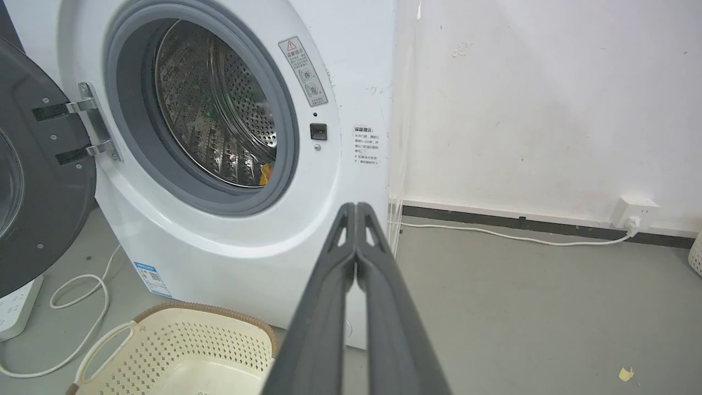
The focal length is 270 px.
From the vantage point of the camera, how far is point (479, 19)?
662 mm

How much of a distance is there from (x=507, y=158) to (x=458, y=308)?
46.5cm

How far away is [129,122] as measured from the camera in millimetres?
450

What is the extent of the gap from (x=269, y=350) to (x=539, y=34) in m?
0.94

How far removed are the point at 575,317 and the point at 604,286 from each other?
0.16 m

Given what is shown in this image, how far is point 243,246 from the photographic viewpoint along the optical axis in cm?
51.2

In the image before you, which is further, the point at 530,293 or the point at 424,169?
the point at 424,169

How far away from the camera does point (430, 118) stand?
0.81 metres

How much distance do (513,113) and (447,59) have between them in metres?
0.24

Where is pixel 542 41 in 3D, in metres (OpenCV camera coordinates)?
(0.483, -0.381, 0.649)

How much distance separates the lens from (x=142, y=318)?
1.620 feet

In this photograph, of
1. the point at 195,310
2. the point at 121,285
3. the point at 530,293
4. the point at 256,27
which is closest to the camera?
the point at 256,27

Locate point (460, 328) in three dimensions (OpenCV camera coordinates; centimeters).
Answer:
(26.1, 31.4, 61.4)

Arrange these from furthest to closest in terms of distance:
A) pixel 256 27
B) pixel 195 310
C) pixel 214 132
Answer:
pixel 214 132, pixel 195 310, pixel 256 27

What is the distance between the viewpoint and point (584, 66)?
0.65 m

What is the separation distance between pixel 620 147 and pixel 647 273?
0.36 m

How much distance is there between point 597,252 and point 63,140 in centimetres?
130.5

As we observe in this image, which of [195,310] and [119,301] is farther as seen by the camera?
[119,301]

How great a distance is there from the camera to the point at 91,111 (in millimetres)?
443

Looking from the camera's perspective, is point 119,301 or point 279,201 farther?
point 119,301

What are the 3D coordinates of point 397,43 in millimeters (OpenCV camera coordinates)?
(49, -154, 271)

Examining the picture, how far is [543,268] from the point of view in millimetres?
752

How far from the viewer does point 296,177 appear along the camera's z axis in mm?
405
